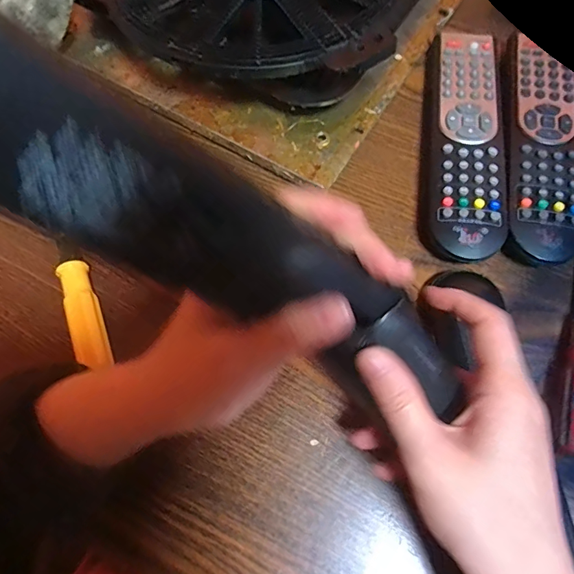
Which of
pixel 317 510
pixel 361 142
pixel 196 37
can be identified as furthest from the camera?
pixel 361 142

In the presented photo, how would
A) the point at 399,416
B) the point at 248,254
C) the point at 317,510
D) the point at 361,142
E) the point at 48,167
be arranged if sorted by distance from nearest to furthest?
the point at 48,167 < the point at 248,254 < the point at 399,416 < the point at 317,510 < the point at 361,142

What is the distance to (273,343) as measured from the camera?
0.552 ft

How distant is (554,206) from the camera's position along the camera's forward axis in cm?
27.6

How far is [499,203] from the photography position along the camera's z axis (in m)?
0.279

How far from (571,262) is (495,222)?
62mm

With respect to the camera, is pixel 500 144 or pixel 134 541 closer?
pixel 134 541

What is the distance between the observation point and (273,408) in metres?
0.269

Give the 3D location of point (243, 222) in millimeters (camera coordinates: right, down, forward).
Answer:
(-14, -22, 143)

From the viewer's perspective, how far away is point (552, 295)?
28.1 centimetres

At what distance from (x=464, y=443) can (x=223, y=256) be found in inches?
4.96

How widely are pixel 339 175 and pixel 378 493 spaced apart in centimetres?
21.2

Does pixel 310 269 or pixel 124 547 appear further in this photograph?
pixel 124 547

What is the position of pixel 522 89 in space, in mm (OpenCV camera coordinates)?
(172, -145, 313)

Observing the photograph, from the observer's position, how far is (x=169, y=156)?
11.9 centimetres

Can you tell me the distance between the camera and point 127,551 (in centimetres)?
25.1

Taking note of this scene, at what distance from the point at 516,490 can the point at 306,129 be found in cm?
26.4

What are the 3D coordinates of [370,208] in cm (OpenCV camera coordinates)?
(6.1, -5.6, 30.9)

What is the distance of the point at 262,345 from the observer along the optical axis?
0.168 m

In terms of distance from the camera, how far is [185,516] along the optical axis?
25.2cm

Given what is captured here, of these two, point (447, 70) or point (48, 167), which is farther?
point (447, 70)

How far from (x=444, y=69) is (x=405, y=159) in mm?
75

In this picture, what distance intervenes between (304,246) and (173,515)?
193 mm
